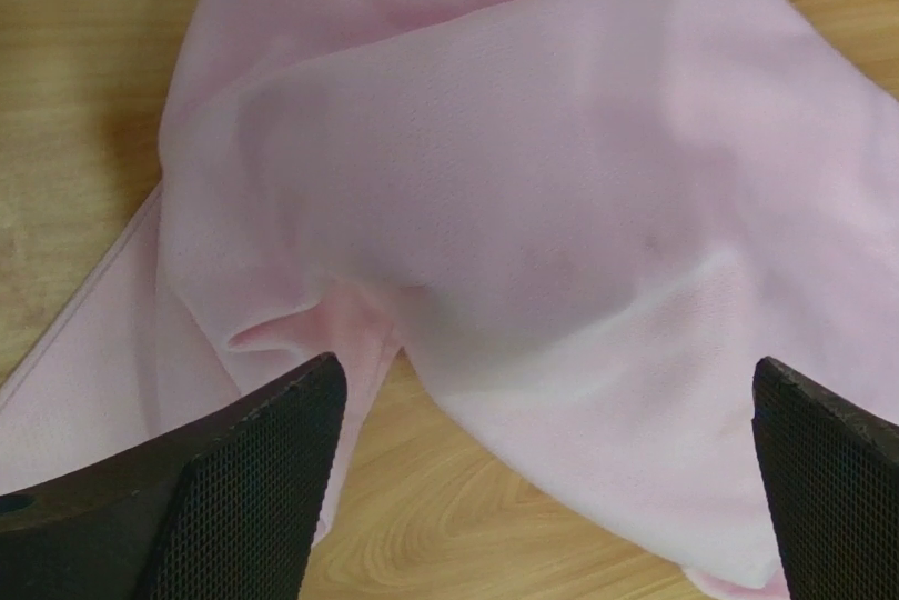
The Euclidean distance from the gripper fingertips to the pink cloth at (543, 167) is 47 millimetres.
